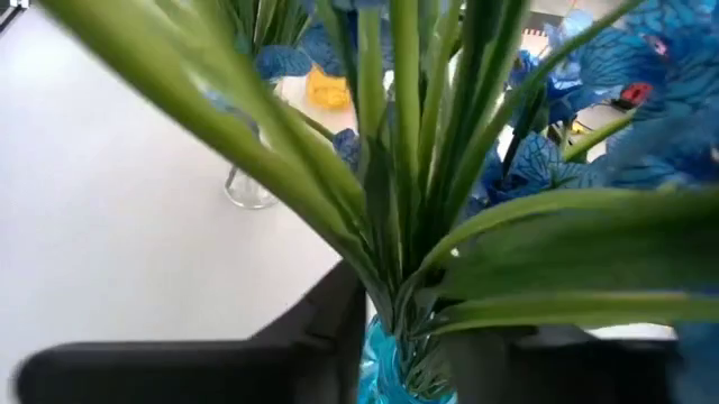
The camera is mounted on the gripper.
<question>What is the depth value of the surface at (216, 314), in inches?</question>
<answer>About 11.2 inches.</answer>
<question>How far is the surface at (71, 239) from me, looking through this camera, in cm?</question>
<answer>About 29.6 centimeters.</answer>
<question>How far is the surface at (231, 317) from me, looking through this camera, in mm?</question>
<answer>About 286 millimeters.</answer>
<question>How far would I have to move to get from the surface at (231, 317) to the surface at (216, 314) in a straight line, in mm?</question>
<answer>About 12 millimeters.</answer>
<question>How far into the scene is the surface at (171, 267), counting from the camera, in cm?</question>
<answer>About 30.1 centimeters.</answer>
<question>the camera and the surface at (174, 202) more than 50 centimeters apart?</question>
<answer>No.</answer>
